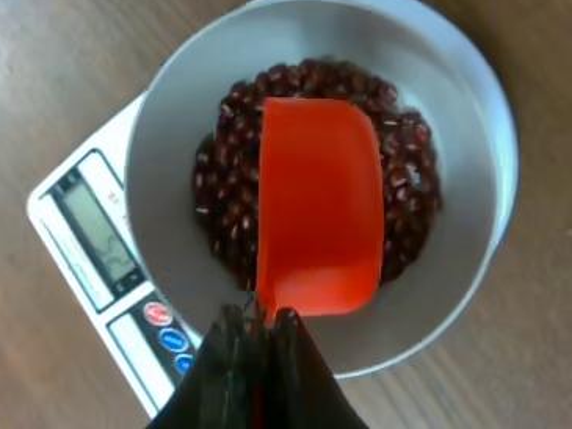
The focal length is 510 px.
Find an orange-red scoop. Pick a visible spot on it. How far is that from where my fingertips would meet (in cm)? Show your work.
Where the fingertips would meet: pixel (265, 333), depth: about 9.5 cm
Orange-red scoop: pixel (322, 173), depth: about 11.0 cm
Ahead = object depth - fingertip depth = 11.0 - 9.5 = 1.5 cm
Right of the fingertips: about 1.2 cm
Down from the fingertips: about -2.9 cm
Straight-line distance = sqrt(ahead^2 + right^2 + down^2) = sqrt(1.5^2 + 1.2^2 + (-2.9)^2) = 3.5 cm
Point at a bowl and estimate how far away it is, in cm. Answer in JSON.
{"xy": [287, 28], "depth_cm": 17.6}
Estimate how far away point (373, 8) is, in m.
0.15
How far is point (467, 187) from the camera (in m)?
0.17
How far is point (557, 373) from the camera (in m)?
0.22
